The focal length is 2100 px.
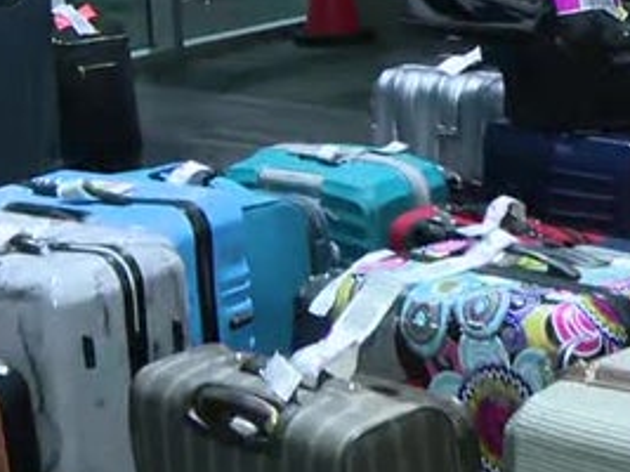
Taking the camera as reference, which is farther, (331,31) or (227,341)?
(331,31)

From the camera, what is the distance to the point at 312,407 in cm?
269

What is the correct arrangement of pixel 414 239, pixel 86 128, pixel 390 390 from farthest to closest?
pixel 86 128
pixel 414 239
pixel 390 390

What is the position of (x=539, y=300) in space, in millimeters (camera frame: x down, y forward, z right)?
(89, 2875, 307)

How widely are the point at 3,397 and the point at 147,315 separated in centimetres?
27

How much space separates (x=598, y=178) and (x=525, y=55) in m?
0.31

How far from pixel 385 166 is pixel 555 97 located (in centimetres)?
47

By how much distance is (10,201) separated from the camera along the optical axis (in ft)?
12.0

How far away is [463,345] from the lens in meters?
2.91

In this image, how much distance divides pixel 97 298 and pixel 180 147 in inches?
167

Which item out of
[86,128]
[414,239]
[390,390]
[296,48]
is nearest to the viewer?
[390,390]

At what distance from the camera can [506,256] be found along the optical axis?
10.3ft

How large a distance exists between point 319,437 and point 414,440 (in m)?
0.12

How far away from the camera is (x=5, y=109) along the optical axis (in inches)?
254

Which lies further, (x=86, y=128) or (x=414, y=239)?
(x=86, y=128)

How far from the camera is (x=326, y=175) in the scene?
3909 millimetres

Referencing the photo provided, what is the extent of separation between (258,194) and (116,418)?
2.09ft

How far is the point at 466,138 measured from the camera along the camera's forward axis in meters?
4.75

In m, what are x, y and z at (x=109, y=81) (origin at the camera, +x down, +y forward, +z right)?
(-0.49, 6.88, -0.65)

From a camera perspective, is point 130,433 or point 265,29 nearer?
point 130,433

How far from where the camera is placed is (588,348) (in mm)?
2797

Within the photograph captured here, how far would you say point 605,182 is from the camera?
163 inches

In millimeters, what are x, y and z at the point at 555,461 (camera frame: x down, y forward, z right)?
(259, 2395, 275)
